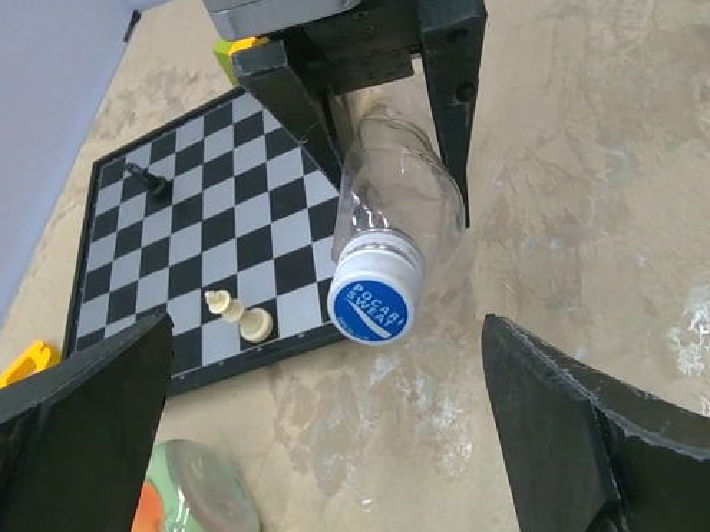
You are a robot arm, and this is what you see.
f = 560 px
What's the camera's distance to the bottle at 398,187? Answer in millimetres. A rough figure will do.
~212 millimetres.
Depth to the cap at 376,298, please. Answer in millimetres. A rough figure will do.
~179 millimetres.
Give me the depth of the surface at 251,32. Answer in millimetres. A rough figure will do.
~147 millimetres.
If I'm looking through this camera, how far away is the surface at 376,379? Answer in millimetres. A rough figure will do.
~391 millimetres.
Now find how far the surface at 162,281 is from the surface at 291,96. Answer in millimetres. A rough figure will do.
~333 millimetres.
Depth comparison between the surface at 291,96 and the surface at 115,35: which is farther?
The surface at 115,35.
So how far away from us is the surface at 630,307 in this picture? Answer in millimetres. A rough figure will do.
~339 millimetres.
